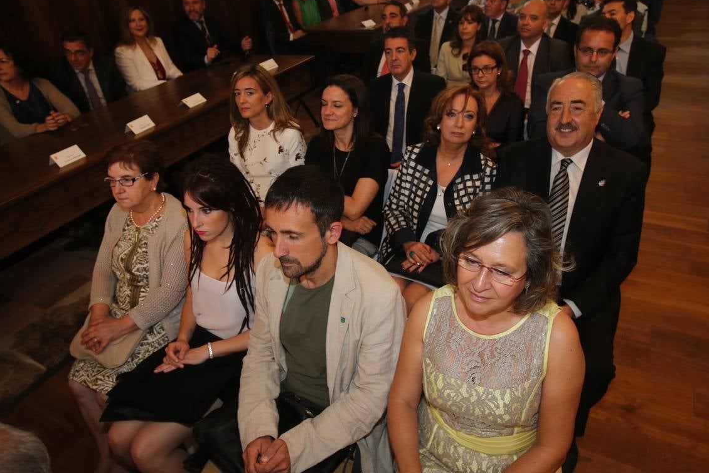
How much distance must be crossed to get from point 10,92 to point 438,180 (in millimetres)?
3454

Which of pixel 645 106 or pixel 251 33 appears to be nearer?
pixel 645 106

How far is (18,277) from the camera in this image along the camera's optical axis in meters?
3.58

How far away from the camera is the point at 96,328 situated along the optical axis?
79.1 inches

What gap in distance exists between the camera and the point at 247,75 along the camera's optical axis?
9.00ft

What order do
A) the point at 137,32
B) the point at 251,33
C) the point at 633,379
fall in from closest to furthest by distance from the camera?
the point at 633,379
the point at 137,32
the point at 251,33

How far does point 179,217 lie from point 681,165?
4189 mm

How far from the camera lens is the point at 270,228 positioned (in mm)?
1537

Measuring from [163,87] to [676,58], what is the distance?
7.18 m

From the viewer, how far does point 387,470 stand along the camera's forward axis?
1681mm

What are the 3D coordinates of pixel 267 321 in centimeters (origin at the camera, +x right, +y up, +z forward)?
(-31, -30, 172)

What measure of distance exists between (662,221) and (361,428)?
300 centimetres

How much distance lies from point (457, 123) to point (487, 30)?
2.87 m

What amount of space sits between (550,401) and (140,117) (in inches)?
126

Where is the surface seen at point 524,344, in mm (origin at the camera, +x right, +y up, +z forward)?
(465, -294, 1316)

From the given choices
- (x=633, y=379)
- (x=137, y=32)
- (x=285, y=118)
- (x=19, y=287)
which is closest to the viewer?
(x=633, y=379)

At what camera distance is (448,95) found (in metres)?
2.28

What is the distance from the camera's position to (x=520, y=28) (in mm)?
3582

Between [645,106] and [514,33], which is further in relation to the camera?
[514,33]

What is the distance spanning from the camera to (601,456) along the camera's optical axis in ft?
6.58

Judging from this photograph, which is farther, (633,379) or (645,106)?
(645,106)

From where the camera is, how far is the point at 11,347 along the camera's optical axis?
113 inches

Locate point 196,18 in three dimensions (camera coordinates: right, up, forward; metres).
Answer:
(-1.77, 2.44, 5.36)
